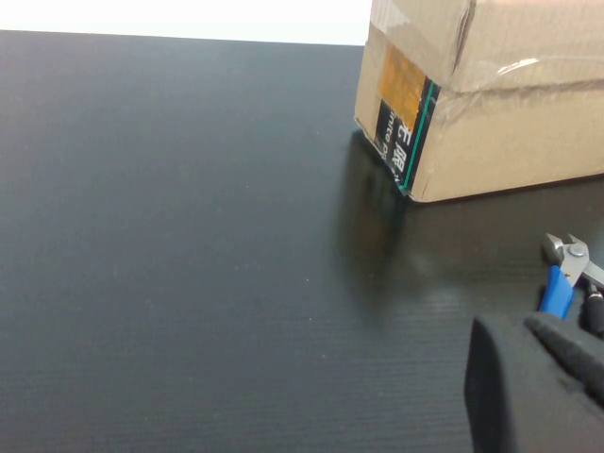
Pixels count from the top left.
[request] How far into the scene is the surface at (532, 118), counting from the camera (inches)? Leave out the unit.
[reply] 13.7
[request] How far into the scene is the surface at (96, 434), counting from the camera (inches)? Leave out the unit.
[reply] 9.8
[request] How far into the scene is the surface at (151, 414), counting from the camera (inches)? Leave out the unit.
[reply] 10.2
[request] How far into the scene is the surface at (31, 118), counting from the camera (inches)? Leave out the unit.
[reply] 17.7
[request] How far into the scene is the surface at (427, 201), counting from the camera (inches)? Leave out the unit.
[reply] 15.0
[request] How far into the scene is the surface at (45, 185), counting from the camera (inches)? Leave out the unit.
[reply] 15.1
